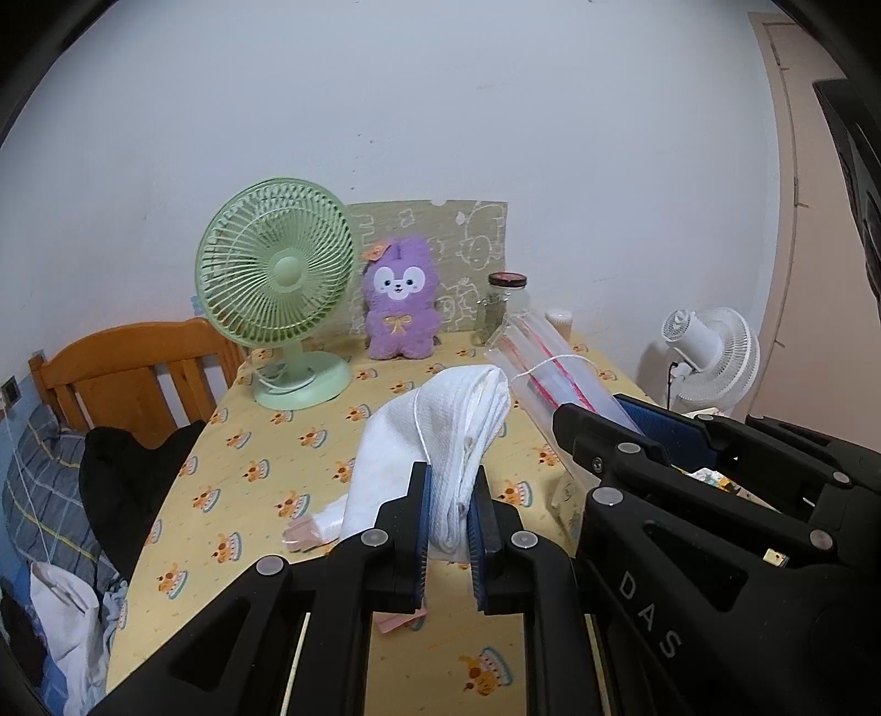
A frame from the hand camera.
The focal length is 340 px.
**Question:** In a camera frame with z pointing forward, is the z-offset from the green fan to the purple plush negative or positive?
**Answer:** positive

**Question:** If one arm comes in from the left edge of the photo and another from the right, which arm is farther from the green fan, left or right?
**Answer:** right

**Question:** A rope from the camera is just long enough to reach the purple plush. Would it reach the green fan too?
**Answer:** yes

